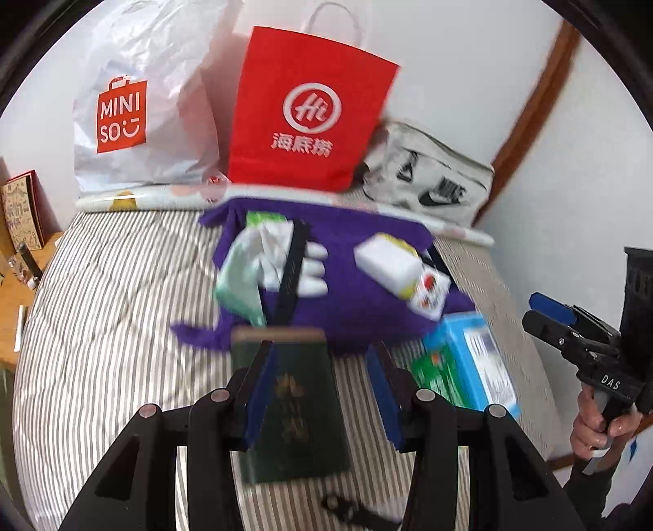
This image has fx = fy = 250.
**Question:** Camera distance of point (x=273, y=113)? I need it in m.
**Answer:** about 0.304 m

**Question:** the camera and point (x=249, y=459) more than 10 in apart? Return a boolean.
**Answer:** false

